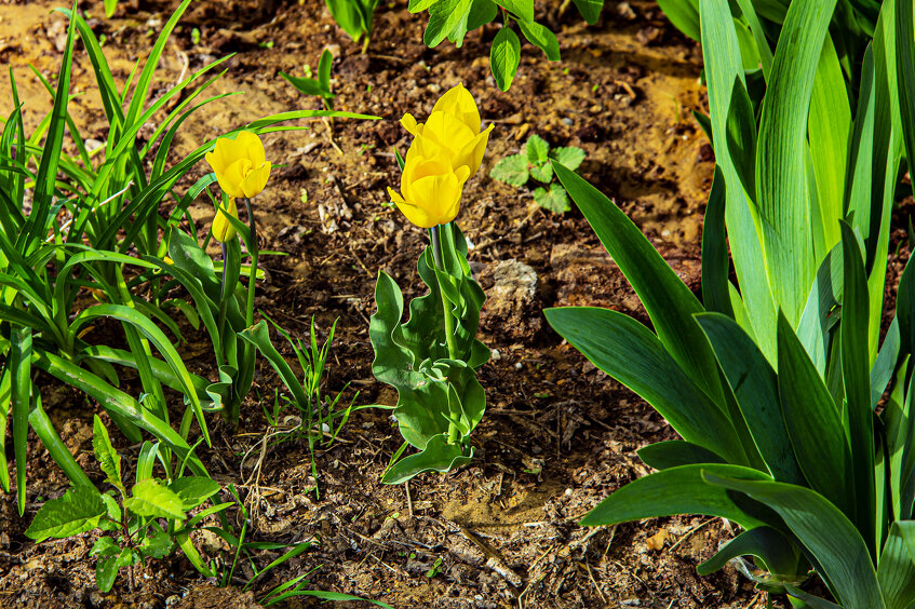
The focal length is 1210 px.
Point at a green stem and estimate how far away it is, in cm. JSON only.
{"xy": [440, 292], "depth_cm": 74.6}
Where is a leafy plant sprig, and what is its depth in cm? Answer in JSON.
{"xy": [129, 512], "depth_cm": 75.8}
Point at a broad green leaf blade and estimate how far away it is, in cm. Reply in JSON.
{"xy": [647, 281], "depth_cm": 65.1}
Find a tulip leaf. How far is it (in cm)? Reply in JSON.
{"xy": [432, 361], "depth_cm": 76.0}
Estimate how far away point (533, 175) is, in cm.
101.7
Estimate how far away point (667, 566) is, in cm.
74.8
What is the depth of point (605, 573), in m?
0.748
